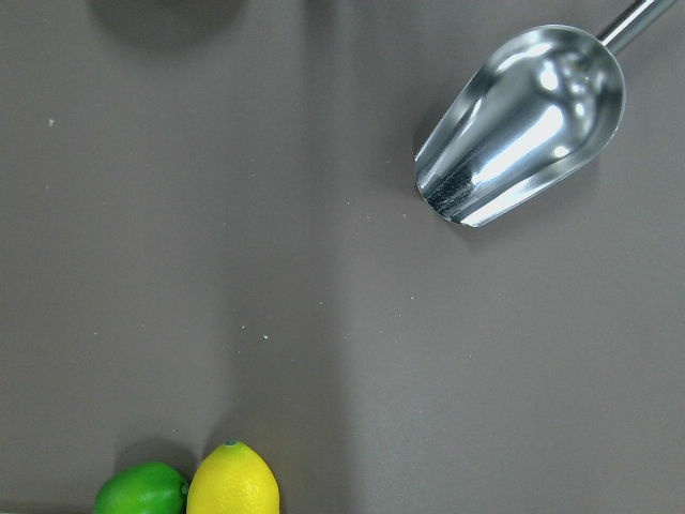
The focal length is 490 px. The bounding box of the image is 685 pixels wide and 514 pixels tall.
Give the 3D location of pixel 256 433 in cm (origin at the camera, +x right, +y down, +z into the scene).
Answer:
(-6.9, 14.0, 38.9)

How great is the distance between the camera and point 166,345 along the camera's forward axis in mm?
395

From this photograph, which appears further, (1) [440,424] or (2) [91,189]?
(2) [91,189]

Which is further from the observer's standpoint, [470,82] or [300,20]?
[300,20]

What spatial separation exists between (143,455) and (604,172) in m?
0.416

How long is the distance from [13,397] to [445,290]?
36.4 cm

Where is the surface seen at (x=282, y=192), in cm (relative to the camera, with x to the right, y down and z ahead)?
(-4.8, -4.9, 38.3)

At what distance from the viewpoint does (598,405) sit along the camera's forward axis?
0.362 metres

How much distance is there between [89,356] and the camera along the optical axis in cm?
40.1

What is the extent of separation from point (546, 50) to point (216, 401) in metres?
0.352

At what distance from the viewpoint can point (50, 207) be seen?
40.2cm

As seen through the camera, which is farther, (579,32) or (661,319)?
(661,319)

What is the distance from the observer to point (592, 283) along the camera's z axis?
0.361 m

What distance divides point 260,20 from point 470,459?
372 mm

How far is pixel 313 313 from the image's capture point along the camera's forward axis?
0.382 metres

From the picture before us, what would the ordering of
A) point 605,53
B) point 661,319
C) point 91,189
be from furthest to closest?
point 91,189 → point 661,319 → point 605,53

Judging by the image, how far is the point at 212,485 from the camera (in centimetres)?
33.9

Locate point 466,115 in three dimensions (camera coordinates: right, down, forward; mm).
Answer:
(85, -97, 343)

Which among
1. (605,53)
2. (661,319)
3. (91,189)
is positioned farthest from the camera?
(91,189)

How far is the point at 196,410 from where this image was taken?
39.3cm

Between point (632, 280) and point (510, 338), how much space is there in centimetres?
9.7

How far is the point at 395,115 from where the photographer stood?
1.226 feet

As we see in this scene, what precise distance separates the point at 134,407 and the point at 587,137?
395 millimetres
